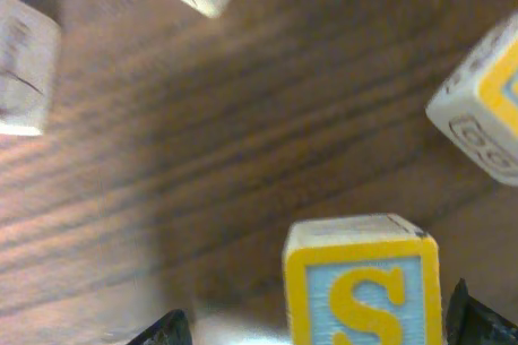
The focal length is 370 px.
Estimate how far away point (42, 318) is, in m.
0.103
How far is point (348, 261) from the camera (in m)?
0.070
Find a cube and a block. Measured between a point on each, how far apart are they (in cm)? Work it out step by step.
Cube: pixel (6, 37), depth ≈ 7.9 cm
Block: pixel (361, 259), depth ≈ 7.0 cm
Offset across the image ≈ 8.9 cm
Depth offset = 7.9 - 7.0 = 0.9 cm
Straight-line distance = √(offset across the image² + depth offset²) = √(8.9² + 0.9²) = 8.9 cm
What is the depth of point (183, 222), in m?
0.100
